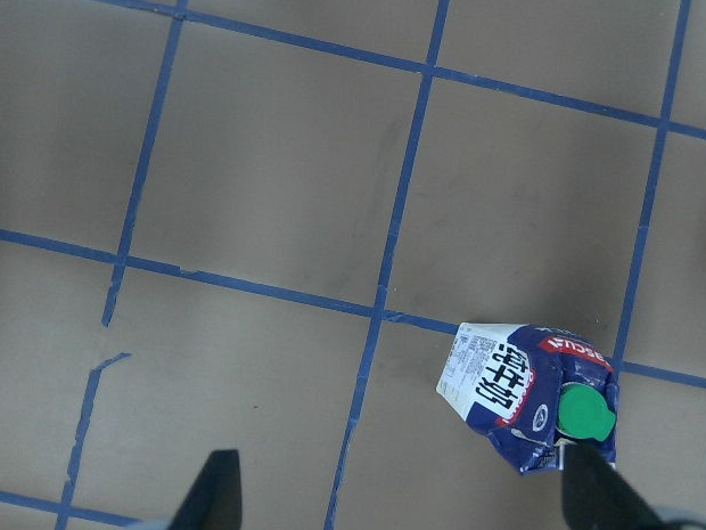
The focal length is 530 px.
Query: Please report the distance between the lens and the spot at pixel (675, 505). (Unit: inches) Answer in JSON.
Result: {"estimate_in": 20.3}
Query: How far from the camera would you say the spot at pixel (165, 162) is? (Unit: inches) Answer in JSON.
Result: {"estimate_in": 19.8}
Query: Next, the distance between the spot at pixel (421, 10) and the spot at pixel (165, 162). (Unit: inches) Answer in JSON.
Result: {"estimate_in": 11.2}
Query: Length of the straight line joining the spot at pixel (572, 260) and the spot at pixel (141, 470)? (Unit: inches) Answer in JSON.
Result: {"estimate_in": 18.0}
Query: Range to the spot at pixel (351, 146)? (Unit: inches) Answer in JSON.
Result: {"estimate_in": 20.0}
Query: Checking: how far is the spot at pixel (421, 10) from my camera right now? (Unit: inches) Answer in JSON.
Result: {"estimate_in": 20.2}
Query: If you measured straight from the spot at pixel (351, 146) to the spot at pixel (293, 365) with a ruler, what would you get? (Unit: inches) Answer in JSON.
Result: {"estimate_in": 8.5}
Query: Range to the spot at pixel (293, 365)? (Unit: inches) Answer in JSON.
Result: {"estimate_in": 19.9}
